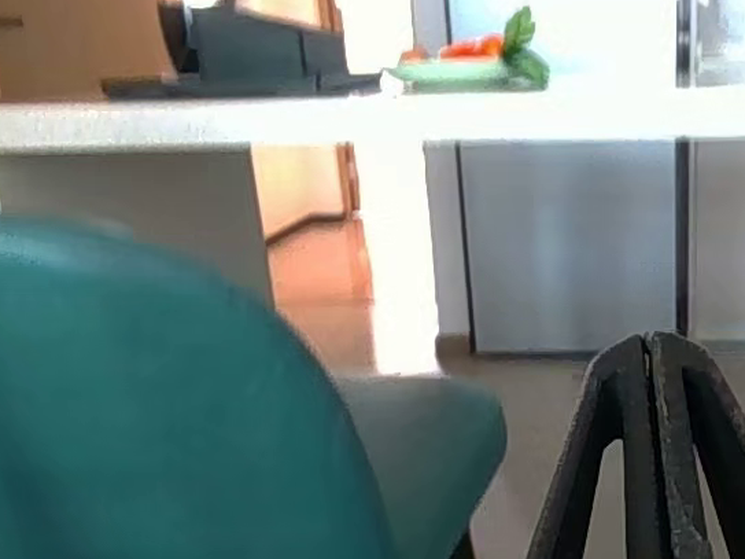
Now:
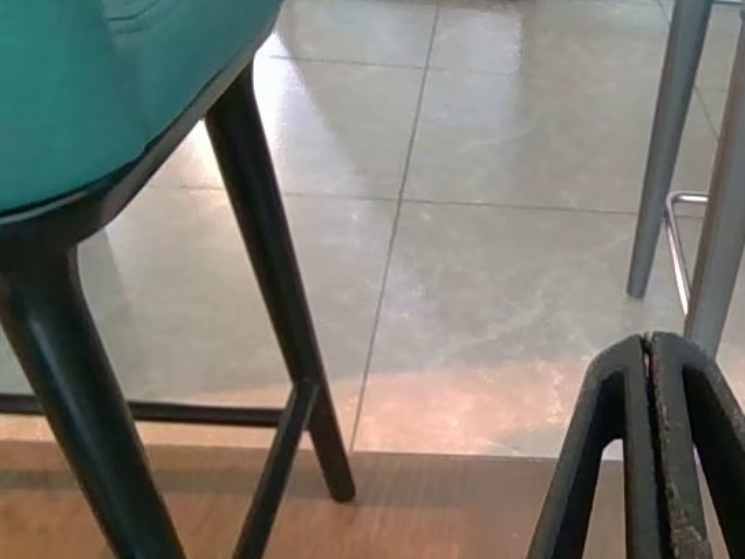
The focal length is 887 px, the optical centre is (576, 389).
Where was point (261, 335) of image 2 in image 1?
out of view
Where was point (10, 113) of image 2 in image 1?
out of view
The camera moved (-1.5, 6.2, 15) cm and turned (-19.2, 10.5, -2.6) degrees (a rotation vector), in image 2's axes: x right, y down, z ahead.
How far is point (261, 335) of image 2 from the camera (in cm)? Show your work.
In image 1: out of view, so can't triangulate
Depth by eye ≈ 115.4 cm
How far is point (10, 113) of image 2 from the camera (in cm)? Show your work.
In image 1: out of view, so can't triangulate
Depth by eye ≈ 32.8 cm
